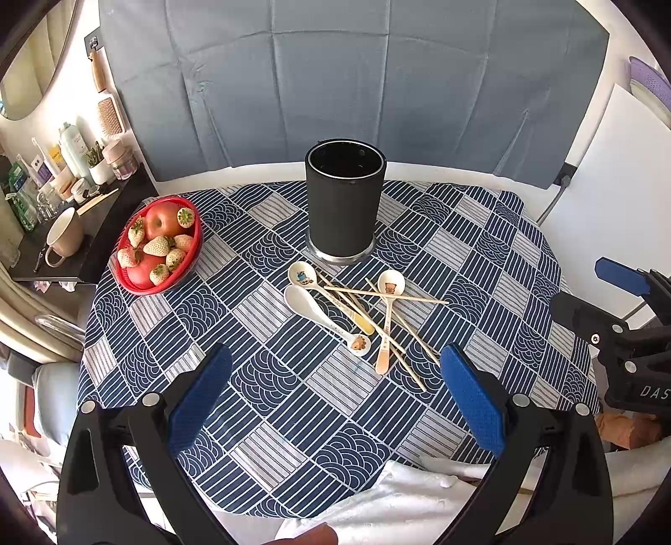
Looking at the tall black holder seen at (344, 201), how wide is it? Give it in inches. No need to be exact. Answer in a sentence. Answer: It measures about 4 inches.
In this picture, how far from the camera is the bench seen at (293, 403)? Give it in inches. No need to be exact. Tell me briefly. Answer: About 12 inches from the camera.
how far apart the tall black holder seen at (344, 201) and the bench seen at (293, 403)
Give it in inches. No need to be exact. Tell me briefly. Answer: About 10 inches apart.
